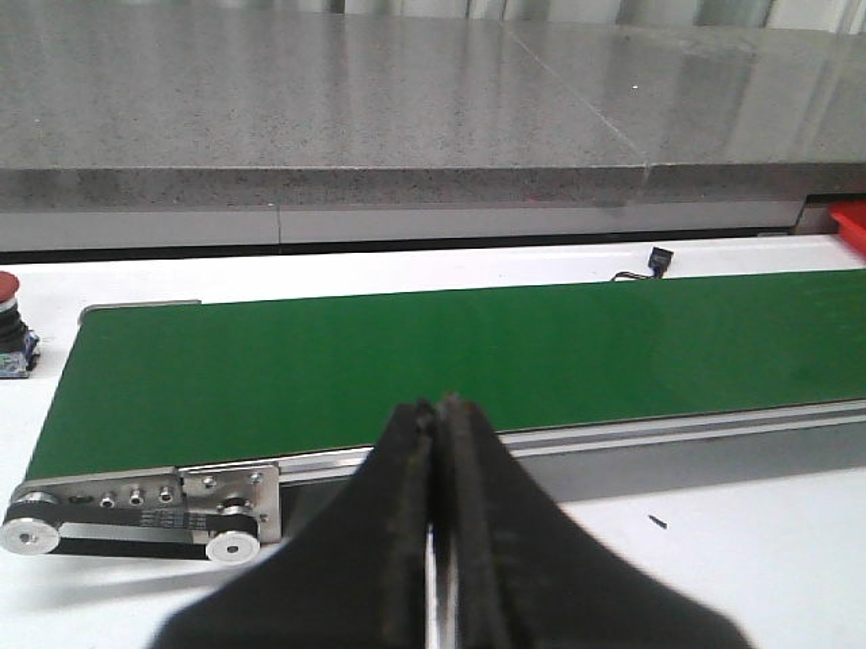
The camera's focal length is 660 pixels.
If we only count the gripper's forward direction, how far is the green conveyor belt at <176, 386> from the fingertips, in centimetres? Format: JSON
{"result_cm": 27.0}
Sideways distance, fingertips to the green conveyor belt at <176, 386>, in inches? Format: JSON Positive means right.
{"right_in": -6.1}
